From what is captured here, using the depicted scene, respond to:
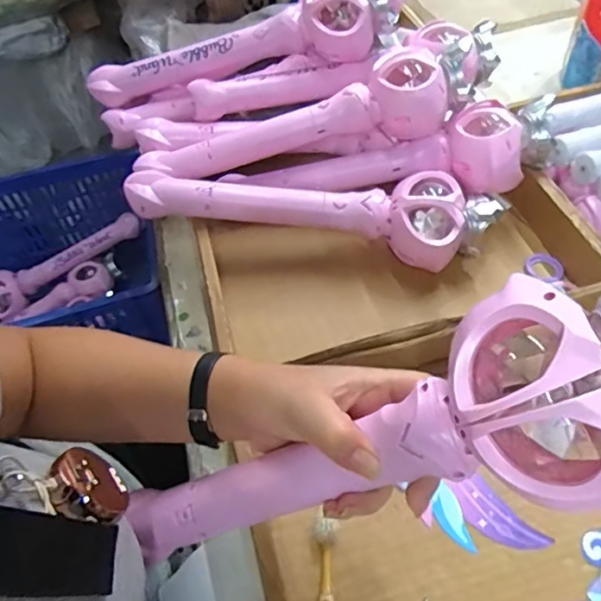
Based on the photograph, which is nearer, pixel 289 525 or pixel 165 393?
pixel 165 393

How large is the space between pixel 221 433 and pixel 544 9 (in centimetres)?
95.2

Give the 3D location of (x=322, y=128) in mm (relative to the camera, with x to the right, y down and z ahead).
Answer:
(24, -186, 586)

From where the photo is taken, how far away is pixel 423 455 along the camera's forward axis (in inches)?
10.71

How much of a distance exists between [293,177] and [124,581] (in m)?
0.429

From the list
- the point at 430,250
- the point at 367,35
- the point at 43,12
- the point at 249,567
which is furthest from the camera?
the point at 43,12

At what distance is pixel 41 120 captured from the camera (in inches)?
45.96

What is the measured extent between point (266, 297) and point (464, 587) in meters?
0.315

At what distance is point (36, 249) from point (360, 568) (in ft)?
3.047

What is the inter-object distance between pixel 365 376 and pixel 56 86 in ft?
3.544

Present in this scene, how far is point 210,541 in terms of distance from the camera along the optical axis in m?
0.444

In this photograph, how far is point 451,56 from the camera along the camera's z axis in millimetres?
556

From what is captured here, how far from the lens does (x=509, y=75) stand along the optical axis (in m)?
0.805

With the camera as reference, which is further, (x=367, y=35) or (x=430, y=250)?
(x=367, y=35)

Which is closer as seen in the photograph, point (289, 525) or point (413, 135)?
point (289, 525)

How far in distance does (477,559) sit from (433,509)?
0.146 feet

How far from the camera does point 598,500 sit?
23.2 cm

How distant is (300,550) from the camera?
433 millimetres

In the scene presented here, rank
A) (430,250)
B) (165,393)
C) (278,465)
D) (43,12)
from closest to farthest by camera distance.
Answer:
(278,465)
(165,393)
(430,250)
(43,12)

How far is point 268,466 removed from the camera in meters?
0.338

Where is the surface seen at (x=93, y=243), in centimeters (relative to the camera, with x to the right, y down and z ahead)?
(-39.6, -10.9, 105.8)

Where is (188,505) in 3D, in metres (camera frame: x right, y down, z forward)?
(-0.071, 0.129, 0.360)

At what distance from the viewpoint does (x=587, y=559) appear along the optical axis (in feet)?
1.351
